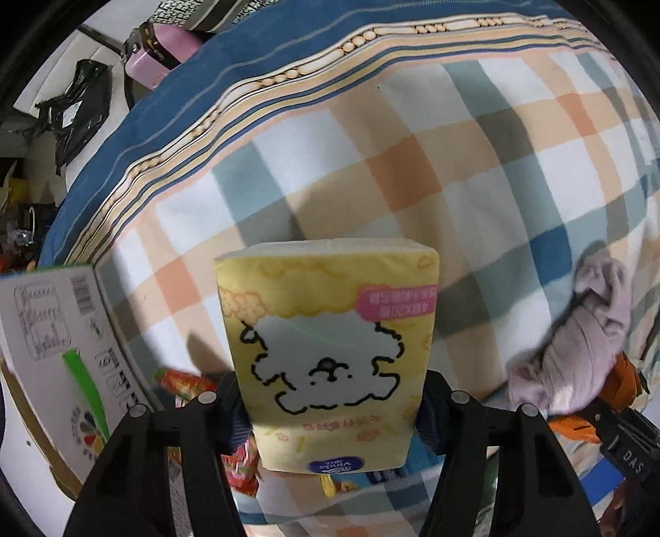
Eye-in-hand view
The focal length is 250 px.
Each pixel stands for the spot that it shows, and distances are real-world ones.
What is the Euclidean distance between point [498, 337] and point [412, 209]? 87 mm
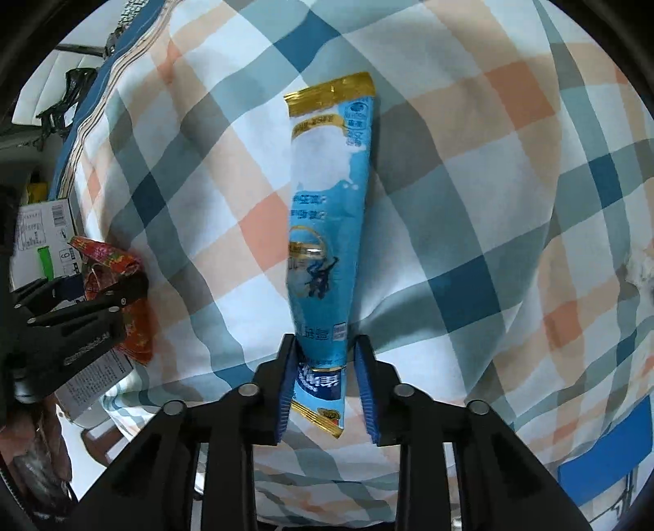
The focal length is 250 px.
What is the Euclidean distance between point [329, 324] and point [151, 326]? 158 mm
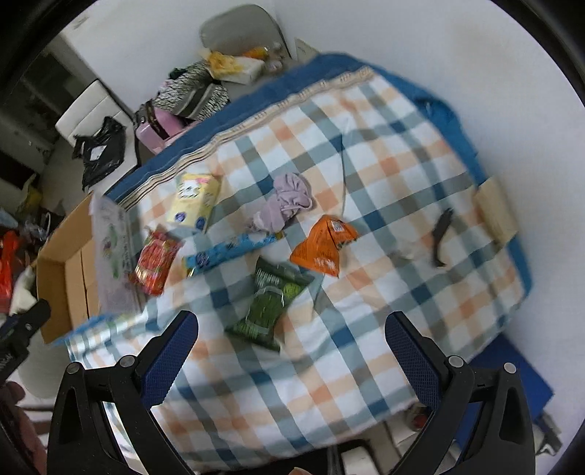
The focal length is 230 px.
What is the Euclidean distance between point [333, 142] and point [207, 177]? 228 mm
